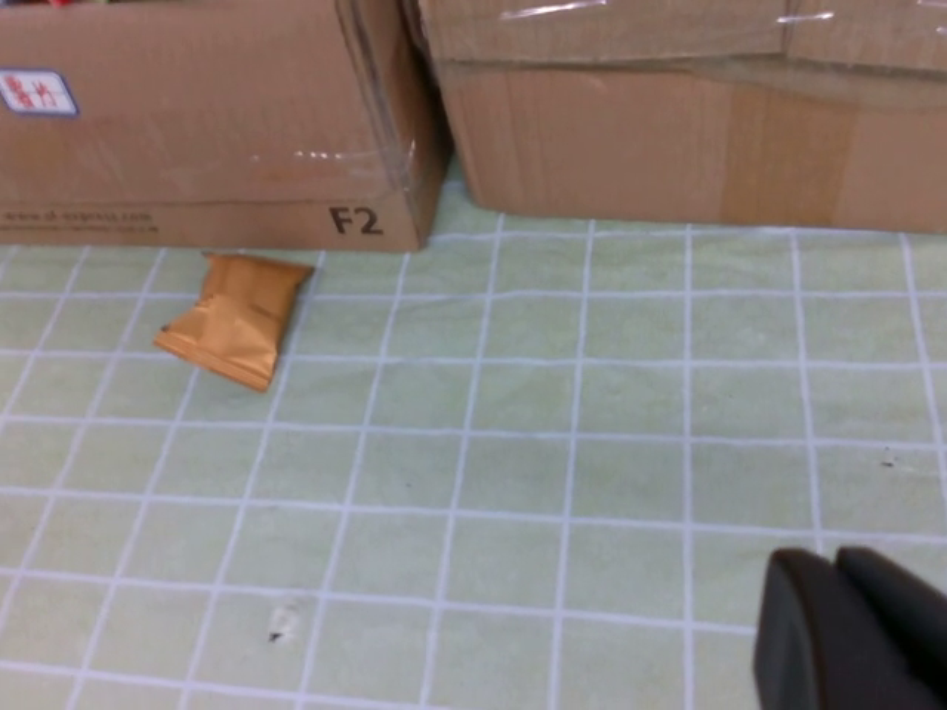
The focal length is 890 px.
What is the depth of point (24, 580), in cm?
39.6
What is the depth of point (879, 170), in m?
0.392
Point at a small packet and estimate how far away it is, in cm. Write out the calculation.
Pixel: (231, 333)
Edges: (209, 370), (257, 257)
Apparent span = √((257 − 209)² + (370 − 257)²) = 123 px
Physical span ≈ 6.5 cm
Depth = focal length × physical span ÷ apparent span = 890 × 6.5 ÷ 123 = 47.0 cm
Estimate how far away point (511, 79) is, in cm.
39.3
